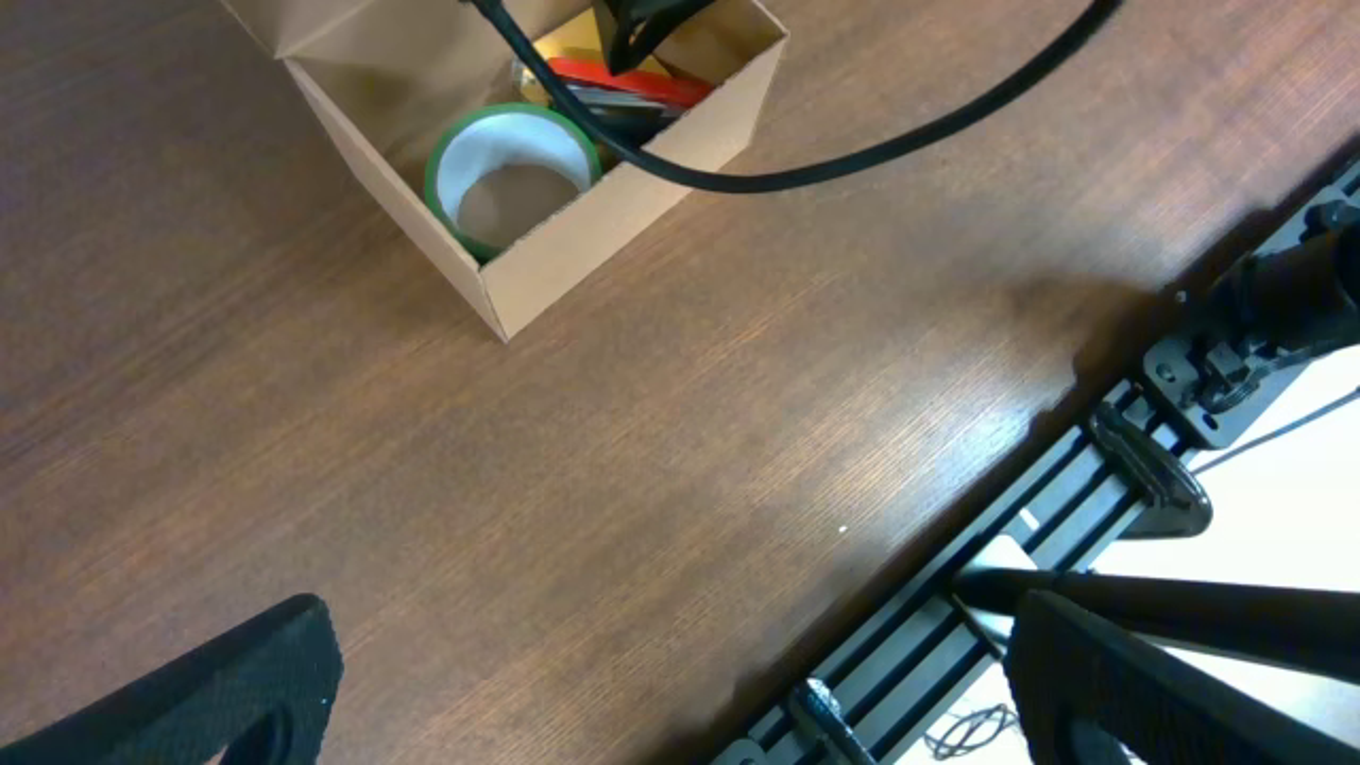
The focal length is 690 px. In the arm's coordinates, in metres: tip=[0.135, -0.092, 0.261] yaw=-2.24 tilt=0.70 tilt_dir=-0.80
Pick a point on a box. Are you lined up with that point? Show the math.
Box: at (398, 62)
Going straight down, the gripper lands at: (620, 570)
Offset right in the picture ≈ -0.124 m
Offset up in the picture ≈ 0.253 m
Picture right, in the arm's axes = (cos(yaw), sin(yaw)) = (cos(-2.24), sin(-2.24)) = (-0.620, -0.784)
Picture up, in the arm's axes = (-sin(yaw), cos(yaw)) = (0.784, -0.620)
Move = offset right * picture right + offset up * picture up = -0.124 * (-0.620, -0.784) + 0.253 * (0.784, -0.620) = (0.275, -0.060) m
Target = tip + move = (0.135, -0.092) + (0.275, -0.060) = (0.410, -0.152) m
Distance to move = sqrt(0.275^2 + (-0.060)^2) = 0.281 m
Lined up (within 0.02 m)? 0.281 >= 0.02, so no
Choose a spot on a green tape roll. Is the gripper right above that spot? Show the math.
Green tape roll: at (513, 134)
Going straight down, the gripper lands at: (620, 570)
Offset right in the picture ≈ -0.067 m
Offset up in the picture ≈ 0.229 m
Picture right, in the arm's axes = (cos(yaw), sin(yaw)) = (cos(-2.24), sin(-2.24)) = (-0.620, -0.784)
Picture up, in the arm's axes = (-sin(yaw), cos(yaw)) = (0.784, -0.620)
Move = offset right * picture right + offset up * picture up = -0.067 * (-0.620, -0.784) + 0.229 * (0.784, -0.620) = (0.221, -0.089) m
Target = tip + move = (0.135, -0.092) + (0.221, -0.089) = (0.356, -0.181) m
Distance to move = sqrt(0.221^2 + (-0.089)^2) = 0.238 m
Lined up (within 0.02 m)? 0.238 >= 0.02, so no
